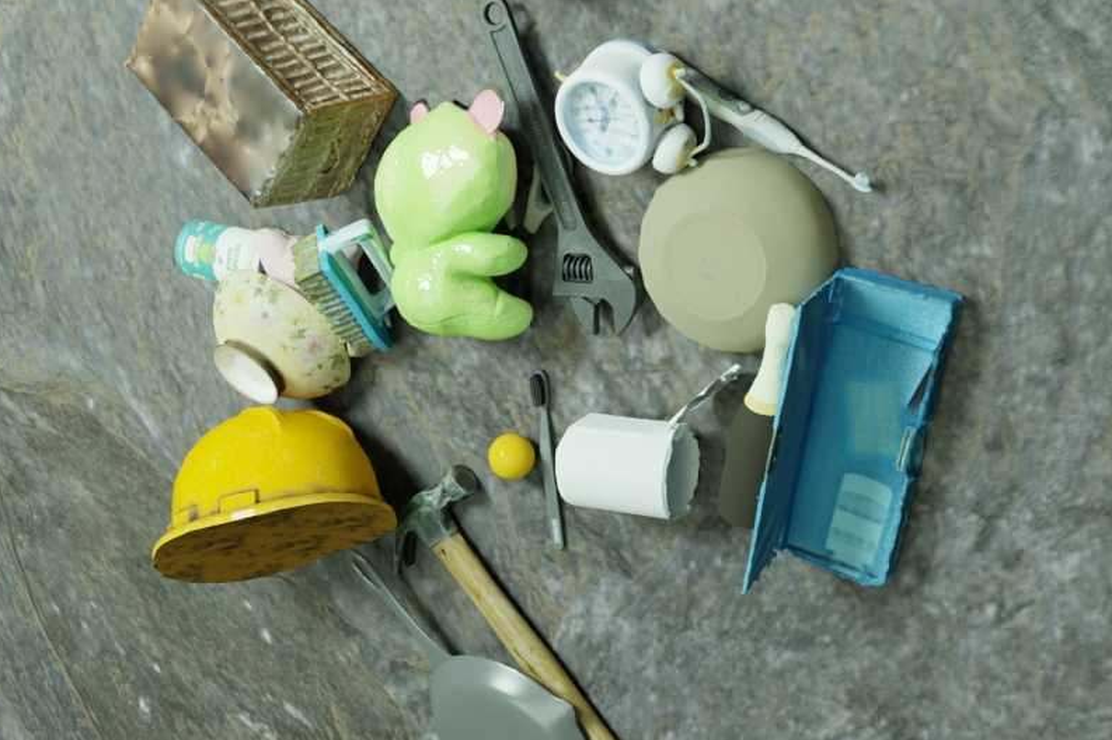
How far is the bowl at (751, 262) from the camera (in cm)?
93.8
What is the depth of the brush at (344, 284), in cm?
110.6
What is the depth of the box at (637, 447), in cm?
101.2
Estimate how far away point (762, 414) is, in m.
0.93
